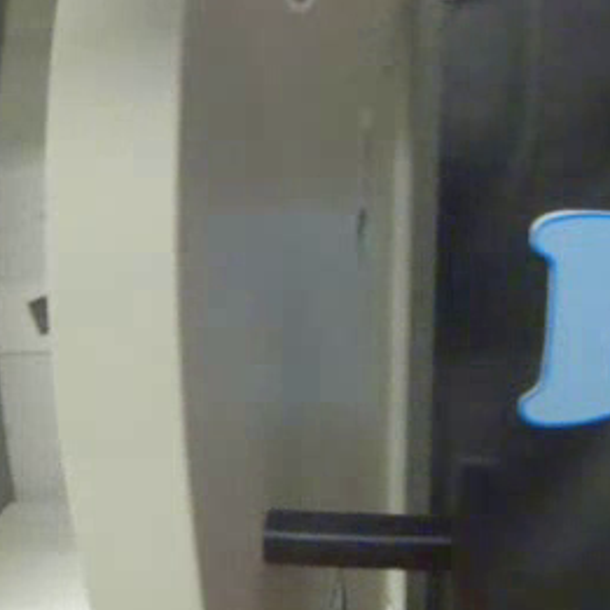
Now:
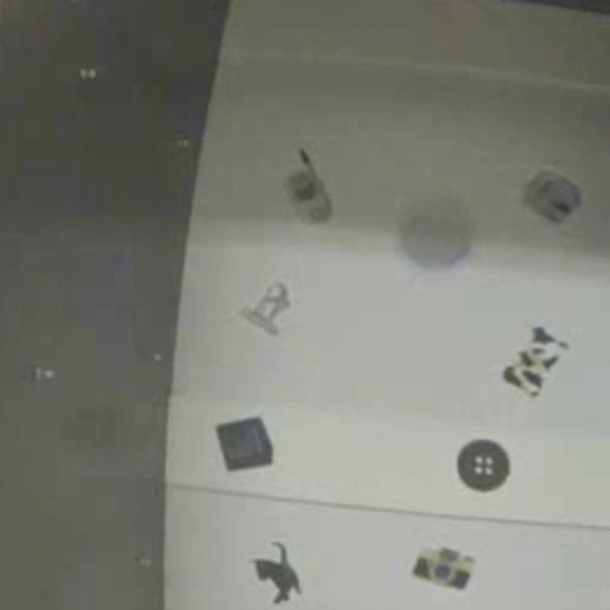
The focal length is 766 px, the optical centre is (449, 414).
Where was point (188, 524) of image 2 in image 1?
[14, 384]
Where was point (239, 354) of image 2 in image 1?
[35, 251]
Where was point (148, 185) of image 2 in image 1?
out of view
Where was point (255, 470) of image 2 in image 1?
[57, 338]
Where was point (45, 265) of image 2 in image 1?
out of view
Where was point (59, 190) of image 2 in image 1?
out of view
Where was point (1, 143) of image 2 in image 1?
out of view
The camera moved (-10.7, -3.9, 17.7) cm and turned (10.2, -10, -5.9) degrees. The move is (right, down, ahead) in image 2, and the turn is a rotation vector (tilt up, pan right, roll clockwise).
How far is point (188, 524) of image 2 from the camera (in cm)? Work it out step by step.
Same point in image 1: (14, 384)
Lens distortion: too large to triangulate
Depth by eye ≈ 54.0 cm
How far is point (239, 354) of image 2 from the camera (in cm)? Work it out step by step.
Same point in image 1: (35, 251)
Lens distortion: too large to triangulate
Depth by eye ≈ 53.7 cm
